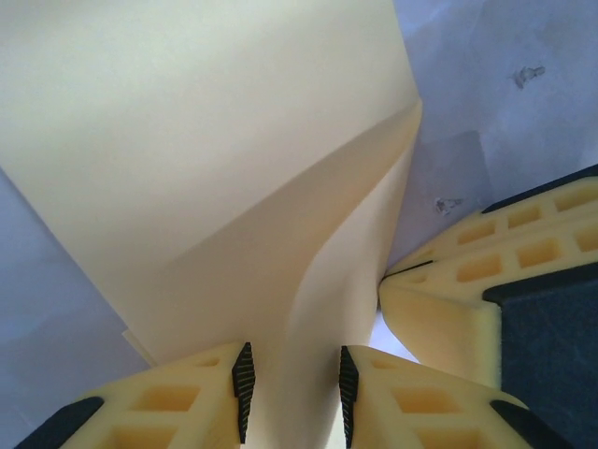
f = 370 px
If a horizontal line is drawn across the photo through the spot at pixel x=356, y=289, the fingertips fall below it.
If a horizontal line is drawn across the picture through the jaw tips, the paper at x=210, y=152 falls above it.
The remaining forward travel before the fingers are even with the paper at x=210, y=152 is 1.3 centimeters.
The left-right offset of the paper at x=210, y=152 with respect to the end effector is 2.0 centimeters to the left.
